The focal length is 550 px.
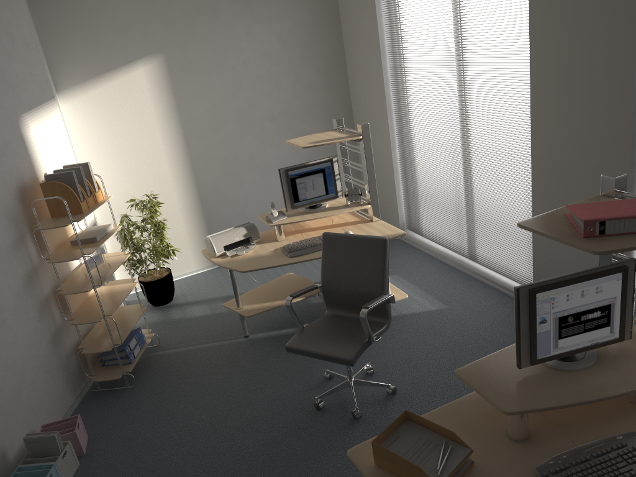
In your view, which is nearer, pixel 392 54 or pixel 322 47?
pixel 392 54

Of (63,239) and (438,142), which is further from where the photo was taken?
(438,142)

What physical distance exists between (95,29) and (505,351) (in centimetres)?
462

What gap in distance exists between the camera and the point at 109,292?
4.44 meters

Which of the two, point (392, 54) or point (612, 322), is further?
point (392, 54)

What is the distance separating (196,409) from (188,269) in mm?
2474

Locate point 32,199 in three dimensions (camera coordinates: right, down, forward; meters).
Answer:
(-2.05, -0.28, 3.96)

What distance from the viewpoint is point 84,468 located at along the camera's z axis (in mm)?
3494

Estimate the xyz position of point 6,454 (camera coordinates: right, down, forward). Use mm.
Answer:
(-1911, 1328, 3378)

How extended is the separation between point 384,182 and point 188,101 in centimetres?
227

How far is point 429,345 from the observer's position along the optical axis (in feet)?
13.6

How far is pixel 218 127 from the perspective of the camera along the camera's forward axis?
5.81 meters

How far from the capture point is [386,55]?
18.0 feet

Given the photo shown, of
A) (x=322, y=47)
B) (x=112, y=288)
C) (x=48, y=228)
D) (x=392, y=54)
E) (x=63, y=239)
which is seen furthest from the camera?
(x=322, y=47)

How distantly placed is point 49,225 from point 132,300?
2118 mm

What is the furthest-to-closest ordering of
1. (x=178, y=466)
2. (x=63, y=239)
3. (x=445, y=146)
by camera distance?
(x=445, y=146) → (x=63, y=239) → (x=178, y=466)

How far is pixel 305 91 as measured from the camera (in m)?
6.09

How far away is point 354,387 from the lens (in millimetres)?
3821

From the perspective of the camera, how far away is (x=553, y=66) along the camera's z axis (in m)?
3.57

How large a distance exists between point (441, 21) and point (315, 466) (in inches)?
146

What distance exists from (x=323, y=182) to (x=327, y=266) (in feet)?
3.77

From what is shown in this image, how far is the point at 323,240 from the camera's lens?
3.73 metres

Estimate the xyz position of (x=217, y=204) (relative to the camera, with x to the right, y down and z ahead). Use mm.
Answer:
(-1107, -371, 6040)
